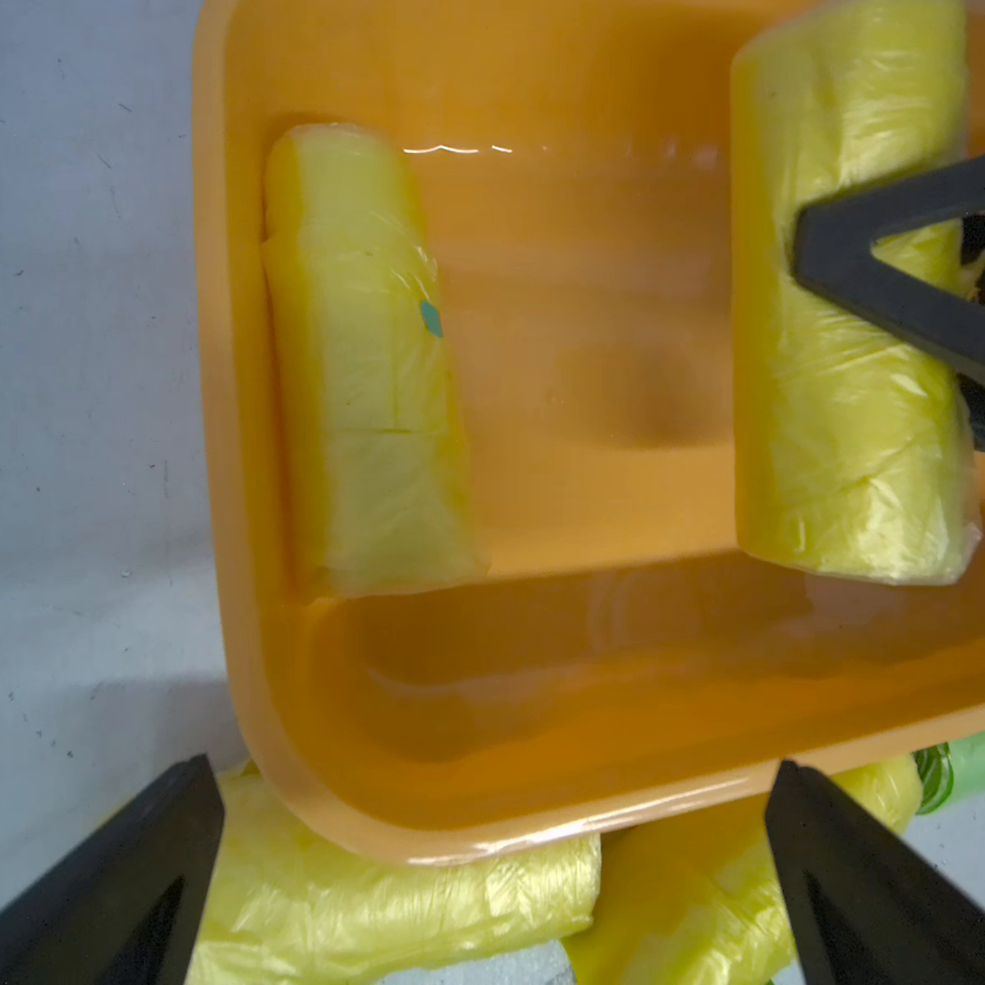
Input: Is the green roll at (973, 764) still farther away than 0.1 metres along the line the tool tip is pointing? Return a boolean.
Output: False
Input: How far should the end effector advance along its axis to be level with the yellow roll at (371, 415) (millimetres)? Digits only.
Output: 86
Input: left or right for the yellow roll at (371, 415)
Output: left
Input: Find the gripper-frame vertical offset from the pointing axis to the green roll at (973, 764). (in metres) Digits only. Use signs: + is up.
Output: -0.077
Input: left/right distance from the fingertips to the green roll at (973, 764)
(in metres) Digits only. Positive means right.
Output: 0.156
